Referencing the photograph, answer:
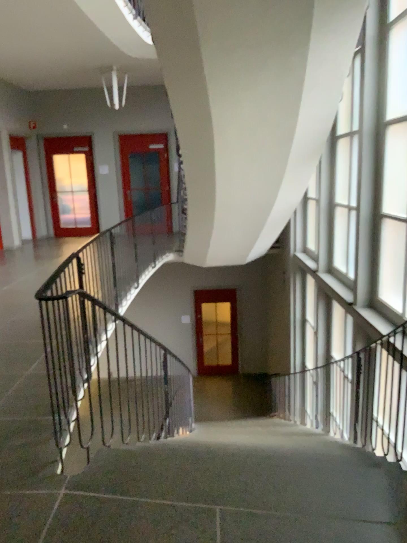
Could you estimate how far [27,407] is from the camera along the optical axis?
2.89 metres

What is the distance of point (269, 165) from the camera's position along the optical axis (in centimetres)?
487

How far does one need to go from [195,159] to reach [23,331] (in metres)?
2.42

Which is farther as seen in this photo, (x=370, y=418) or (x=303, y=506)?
(x=370, y=418)

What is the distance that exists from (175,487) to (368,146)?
3671 millimetres

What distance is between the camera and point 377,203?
447 centimetres

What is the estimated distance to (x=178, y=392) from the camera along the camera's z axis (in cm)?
460

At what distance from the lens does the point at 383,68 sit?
4.23 meters

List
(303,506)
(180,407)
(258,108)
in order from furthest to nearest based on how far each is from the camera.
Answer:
(180,407)
(258,108)
(303,506)

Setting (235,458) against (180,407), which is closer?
(235,458)

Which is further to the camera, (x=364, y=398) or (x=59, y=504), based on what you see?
(x=364, y=398)

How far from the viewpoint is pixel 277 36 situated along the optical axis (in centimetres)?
320

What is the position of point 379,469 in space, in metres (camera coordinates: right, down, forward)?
(0.87, 1.00, 2.24)

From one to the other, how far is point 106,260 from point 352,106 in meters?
2.93

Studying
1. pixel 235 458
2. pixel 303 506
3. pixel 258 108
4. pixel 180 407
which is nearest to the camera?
pixel 303 506

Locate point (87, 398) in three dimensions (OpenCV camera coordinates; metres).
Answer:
(-0.68, 0.78, 2.66)

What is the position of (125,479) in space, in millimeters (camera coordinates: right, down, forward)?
(-370, 1019, 2166)

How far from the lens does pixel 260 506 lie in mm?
1966

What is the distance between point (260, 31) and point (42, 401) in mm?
2912

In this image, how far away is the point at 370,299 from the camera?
15.2 ft

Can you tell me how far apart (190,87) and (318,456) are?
2974 millimetres

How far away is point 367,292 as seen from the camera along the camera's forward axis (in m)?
4.68

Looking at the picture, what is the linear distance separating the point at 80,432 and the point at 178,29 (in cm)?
277
